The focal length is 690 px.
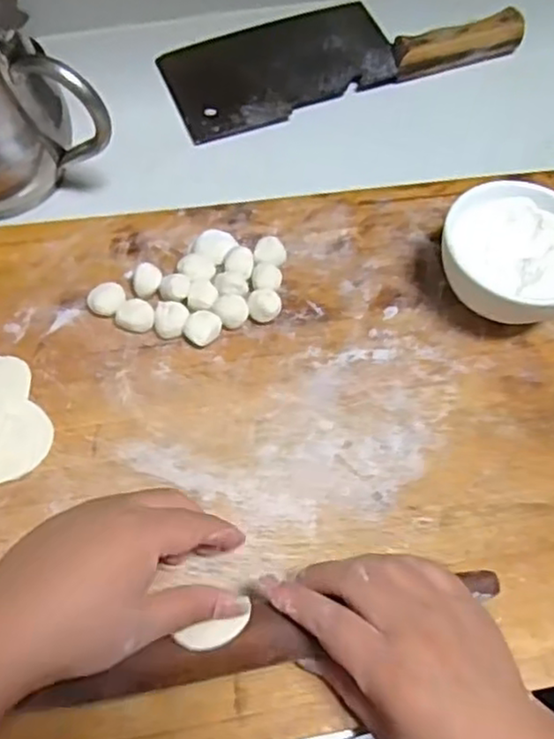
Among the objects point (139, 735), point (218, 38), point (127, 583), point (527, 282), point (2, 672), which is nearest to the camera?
point (2, 672)

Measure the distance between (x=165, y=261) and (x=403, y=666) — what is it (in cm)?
30.9

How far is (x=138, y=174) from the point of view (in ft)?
1.82

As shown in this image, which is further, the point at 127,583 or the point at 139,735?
the point at 139,735

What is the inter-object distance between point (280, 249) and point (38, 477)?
21.4 cm

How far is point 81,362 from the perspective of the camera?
1.450ft

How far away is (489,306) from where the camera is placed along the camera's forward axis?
433 millimetres

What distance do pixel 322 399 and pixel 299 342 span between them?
0.141ft

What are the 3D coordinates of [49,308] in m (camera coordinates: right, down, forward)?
(-0.147, -0.039, 0.463)

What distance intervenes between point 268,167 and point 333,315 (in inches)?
6.68

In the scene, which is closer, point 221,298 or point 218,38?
point 221,298

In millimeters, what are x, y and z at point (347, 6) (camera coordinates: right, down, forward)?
(65, -324, 644)

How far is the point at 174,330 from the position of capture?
449mm

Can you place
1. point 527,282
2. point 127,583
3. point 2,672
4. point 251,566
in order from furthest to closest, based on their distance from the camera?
point 527,282 > point 251,566 > point 127,583 > point 2,672

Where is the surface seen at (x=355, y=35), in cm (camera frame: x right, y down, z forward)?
(7.0, -28.8, 62.1)

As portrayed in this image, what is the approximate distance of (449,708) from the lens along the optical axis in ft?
0.98

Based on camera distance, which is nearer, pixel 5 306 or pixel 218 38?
pixel 5 306

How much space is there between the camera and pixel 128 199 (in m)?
0.55

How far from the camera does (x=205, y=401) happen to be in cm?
43.2

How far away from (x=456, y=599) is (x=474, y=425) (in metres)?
0.13

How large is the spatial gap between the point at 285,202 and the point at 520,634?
1.085ft

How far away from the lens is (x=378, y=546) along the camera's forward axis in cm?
39.2

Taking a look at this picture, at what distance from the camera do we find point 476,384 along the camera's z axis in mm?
445
